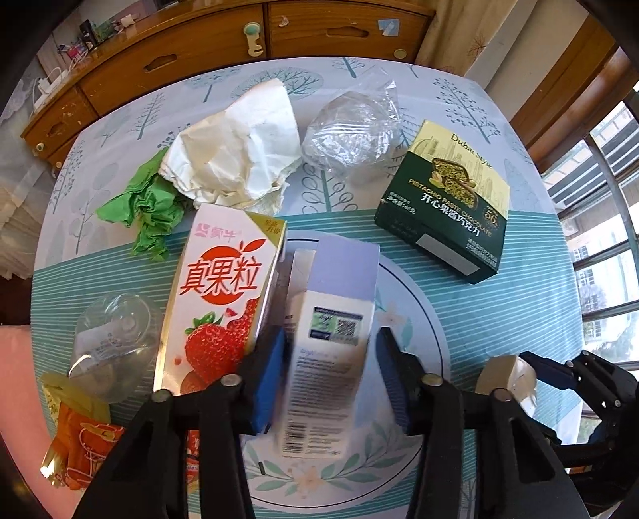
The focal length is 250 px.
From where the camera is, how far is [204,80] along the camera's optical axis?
0.695 ft

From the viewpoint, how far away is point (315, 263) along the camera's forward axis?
0.123 meters

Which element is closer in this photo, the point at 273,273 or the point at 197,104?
the point at 273,273

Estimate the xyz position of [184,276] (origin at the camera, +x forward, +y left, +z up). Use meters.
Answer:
(0.110, 0.075, -0.001)

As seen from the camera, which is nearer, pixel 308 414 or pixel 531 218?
pixel 308 414

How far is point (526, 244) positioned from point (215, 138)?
0.267m

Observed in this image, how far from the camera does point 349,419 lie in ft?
0.367

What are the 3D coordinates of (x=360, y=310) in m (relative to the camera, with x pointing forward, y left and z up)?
(0.117, -0.014, -0.017)

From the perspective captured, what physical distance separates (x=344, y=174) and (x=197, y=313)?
0.470 ft

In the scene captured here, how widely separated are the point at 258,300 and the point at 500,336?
18.0cm

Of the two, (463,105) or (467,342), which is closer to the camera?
(467,342)

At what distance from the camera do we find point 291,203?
0.171 metres

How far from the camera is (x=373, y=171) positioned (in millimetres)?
184

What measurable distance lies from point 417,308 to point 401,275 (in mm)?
25

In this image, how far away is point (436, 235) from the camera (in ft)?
0.464

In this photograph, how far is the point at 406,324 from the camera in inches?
6.16

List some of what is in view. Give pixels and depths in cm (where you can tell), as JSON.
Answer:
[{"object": "orange packet", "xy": [80, 447]}, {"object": "wooden cabinet", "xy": [200, 52]}, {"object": "clear plastic bag", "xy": [352, 128]}, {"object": "green chocolate box", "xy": [447, 204], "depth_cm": 14.2}, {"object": "strawberry drink carton", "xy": [222, 296], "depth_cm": 11.2}, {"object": "clear cup", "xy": [112, 339]}]

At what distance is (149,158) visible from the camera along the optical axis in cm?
17.7
